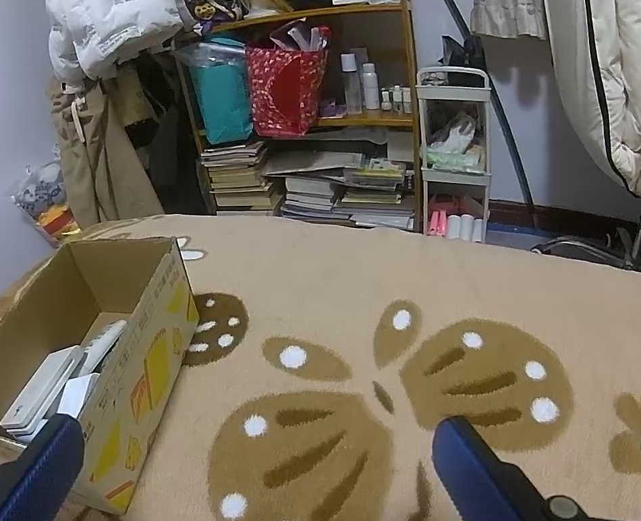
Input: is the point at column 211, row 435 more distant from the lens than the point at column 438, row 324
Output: No
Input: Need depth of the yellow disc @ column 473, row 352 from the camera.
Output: No yellow disc in this image
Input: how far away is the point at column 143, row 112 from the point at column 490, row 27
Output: 1.087m
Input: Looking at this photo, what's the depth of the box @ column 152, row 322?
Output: 0.327m
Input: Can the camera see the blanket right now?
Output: Yes
